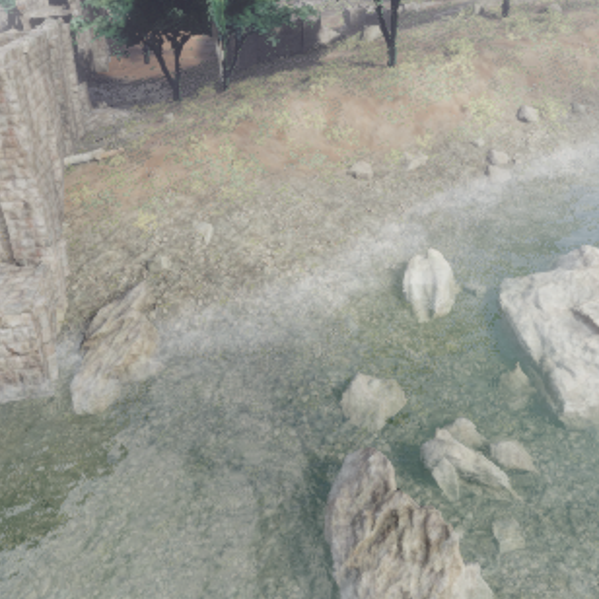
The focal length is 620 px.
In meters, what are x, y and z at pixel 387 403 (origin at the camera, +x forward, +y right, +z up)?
(18.57, 2.42, -2.82)

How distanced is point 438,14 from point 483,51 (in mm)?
12438

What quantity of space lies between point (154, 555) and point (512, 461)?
9.16 m

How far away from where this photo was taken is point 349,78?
32873 mm

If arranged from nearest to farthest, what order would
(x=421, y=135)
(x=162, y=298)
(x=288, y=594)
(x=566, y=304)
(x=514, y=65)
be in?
1. (x=288, y=594)
2. (x=566, y=304)
3. (x=162, y=298)
4. (x=421, y=135)
5. (x=514, y=65)

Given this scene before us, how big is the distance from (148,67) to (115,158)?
2294 cm

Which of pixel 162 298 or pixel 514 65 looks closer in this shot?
pixel 162 298

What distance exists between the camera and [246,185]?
27169 mm

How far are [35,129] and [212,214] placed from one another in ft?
25.8

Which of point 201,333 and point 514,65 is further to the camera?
point 514,65

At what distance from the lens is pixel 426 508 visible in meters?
13.8

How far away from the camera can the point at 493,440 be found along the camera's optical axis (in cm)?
1697

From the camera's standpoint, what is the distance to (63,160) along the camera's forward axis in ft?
89.2

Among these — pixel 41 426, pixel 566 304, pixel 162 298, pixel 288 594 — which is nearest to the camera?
pixel 288 594

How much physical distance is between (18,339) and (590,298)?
704 inches

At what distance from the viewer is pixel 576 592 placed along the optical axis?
557 inches

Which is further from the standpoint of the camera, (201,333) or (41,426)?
(201,333)

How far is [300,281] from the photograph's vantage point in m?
23.4

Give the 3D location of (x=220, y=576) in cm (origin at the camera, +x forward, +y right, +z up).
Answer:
(1481, -186, -611)

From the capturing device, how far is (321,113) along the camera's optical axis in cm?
3127

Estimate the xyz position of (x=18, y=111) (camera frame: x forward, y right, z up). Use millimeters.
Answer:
(18621, -9053, 6045)

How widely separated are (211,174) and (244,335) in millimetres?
9258

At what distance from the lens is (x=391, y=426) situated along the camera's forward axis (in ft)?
59.5
